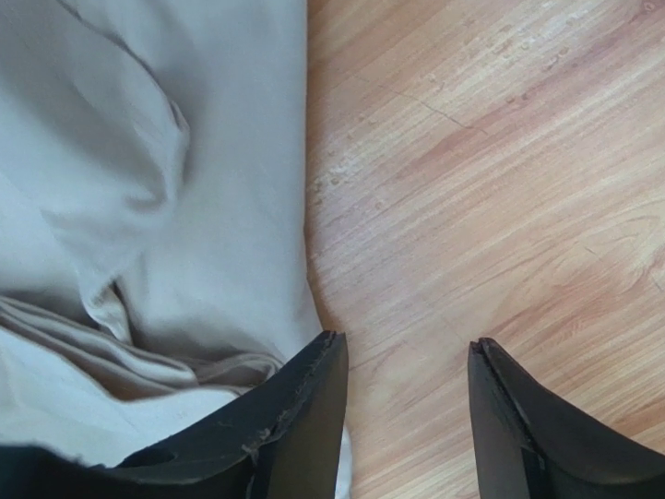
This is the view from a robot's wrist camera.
In the comparison between the point at column 4, row 32 and the point at column 286, row 403, the closer to the camera is the point at column 286, row 403.
In the comparison between the point at column 215, row 313 and the point at column 615, row 101, the closer to the camera is the point at column 615, row 101.
From the lens, the shirt @ column 61, row 184 is about 25.2 centimeters away.
The distance between the lens and the point at column 504, row 224 is 26.0 centimeters.
In camera coordinates, the point at column 528, row 239 has a depth of 26.1 centimeters.
Looking through the camera, the point at column 479, row 257 is about 26.9 centimeters away.
